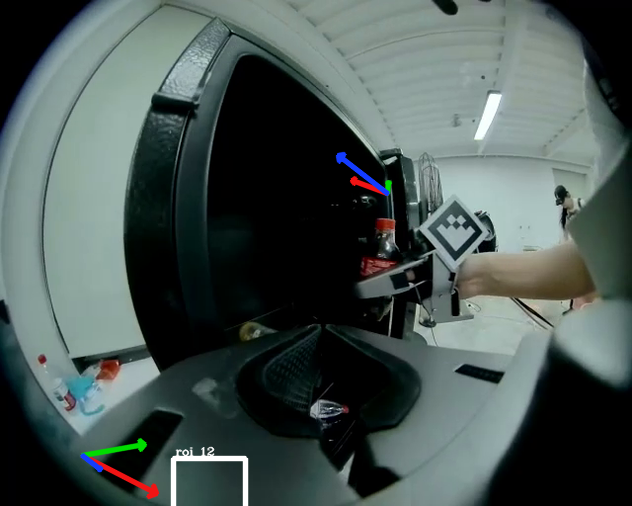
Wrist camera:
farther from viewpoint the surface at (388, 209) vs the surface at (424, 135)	the surface at (424, 135)
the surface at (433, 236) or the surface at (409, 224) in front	the surface at (433, 236)
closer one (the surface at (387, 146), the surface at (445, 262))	the surface at (445, 262)
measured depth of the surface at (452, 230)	137 millimetres
